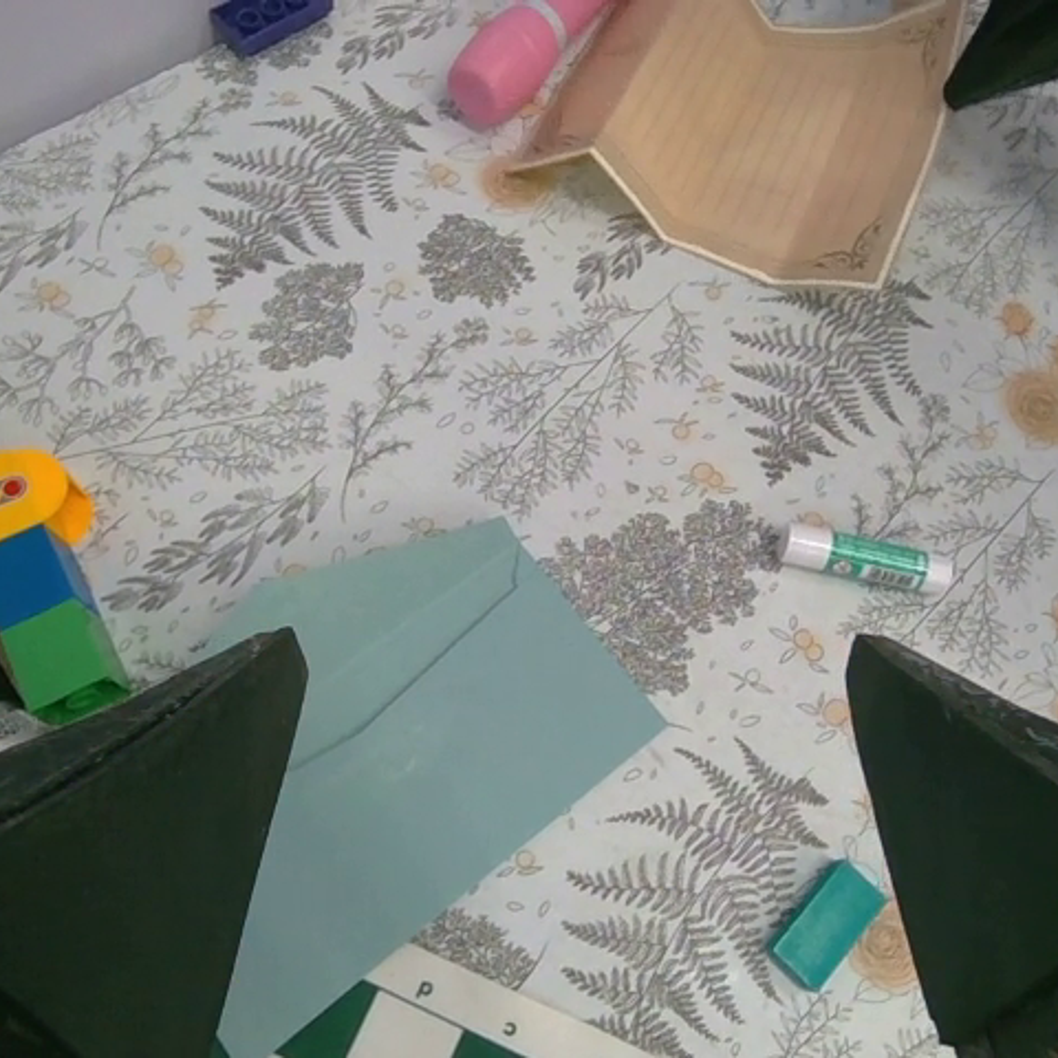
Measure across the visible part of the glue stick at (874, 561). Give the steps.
Physical span ≈ 8.5 cm
Edge pixels: (780, 541), (952, 578)
Span in the image = √((952 - 780)² + (578 - 541)²) = 176 px
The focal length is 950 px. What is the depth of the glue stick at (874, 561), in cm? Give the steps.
Distance from the camera = focal length × physical span / span in the image = 950 × 8.5 / 176 = 45.9 cm
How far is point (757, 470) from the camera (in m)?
0.48
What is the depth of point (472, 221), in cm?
51.8
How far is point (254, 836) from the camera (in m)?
0.13
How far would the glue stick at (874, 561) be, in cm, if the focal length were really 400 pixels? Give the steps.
Distance from the camera = focal length × physical span / span in the image = 400 × 8.5 / 176 = 19.3 cm
